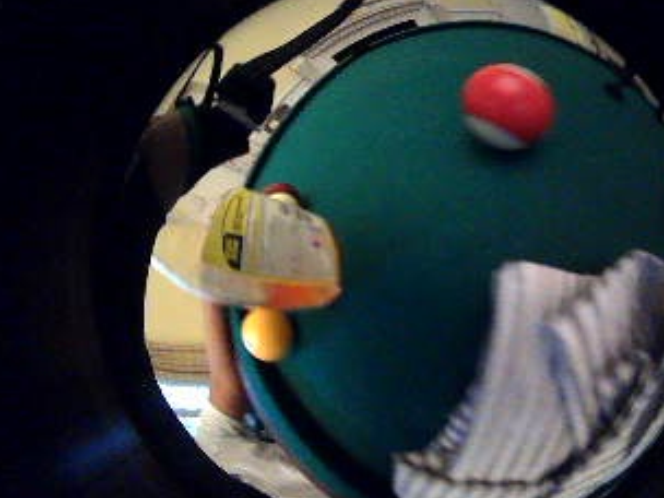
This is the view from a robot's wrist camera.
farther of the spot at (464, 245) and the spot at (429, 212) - The spot at (429, 212)
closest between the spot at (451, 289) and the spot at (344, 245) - The spot at (451, 289)
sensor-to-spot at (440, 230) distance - 10 centimetres
